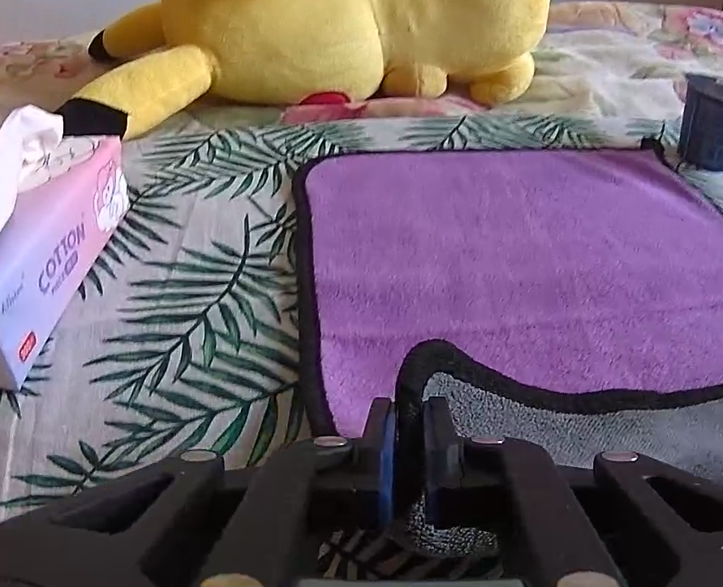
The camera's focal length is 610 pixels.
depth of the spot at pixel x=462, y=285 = 298 mm
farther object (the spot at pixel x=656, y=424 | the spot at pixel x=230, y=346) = The spot at pixel x=230, y=346
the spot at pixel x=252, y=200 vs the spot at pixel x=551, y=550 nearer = The spot at pixel x=551, y=550
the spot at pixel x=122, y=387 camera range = 248 mm
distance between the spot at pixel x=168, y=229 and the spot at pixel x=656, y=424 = 273 mm
